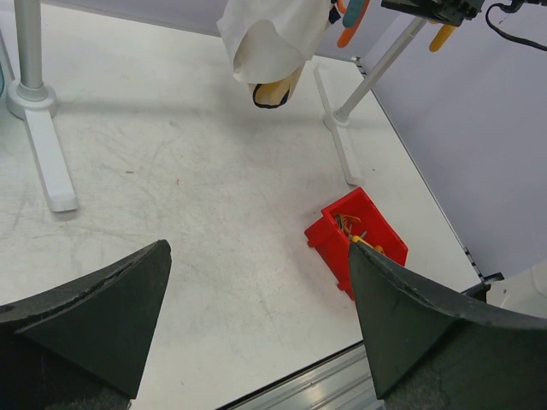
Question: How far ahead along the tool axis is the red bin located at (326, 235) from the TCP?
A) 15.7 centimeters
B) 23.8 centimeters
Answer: B

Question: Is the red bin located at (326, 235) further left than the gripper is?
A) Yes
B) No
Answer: B

